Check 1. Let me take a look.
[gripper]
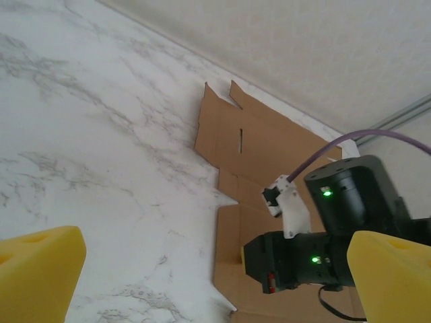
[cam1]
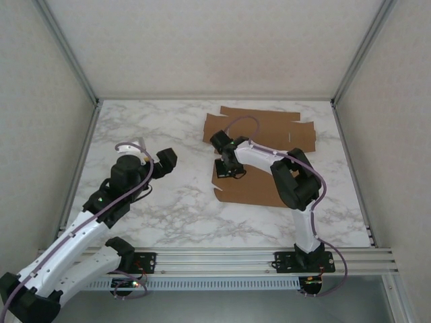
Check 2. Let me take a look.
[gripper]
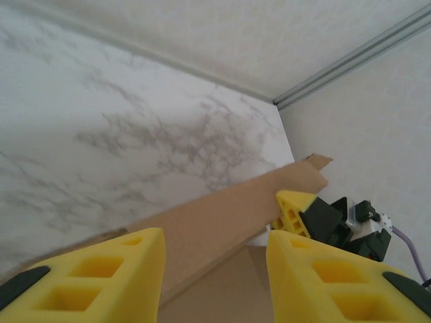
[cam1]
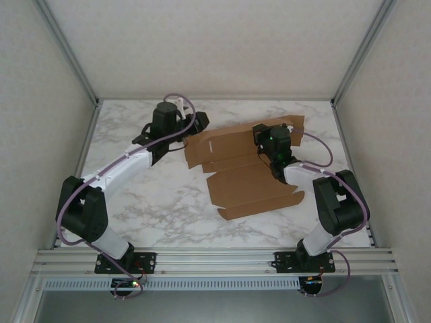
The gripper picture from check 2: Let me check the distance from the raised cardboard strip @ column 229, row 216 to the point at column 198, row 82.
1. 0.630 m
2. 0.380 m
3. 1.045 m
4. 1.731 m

2

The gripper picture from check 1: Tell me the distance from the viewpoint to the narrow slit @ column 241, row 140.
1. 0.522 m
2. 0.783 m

1

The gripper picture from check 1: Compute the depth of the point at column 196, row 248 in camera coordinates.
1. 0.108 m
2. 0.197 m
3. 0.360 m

3

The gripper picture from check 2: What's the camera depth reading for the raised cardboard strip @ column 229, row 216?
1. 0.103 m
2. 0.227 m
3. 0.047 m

2

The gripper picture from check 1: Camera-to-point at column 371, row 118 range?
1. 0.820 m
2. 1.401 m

1

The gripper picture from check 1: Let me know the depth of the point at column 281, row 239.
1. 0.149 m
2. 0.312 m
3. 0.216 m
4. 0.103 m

2

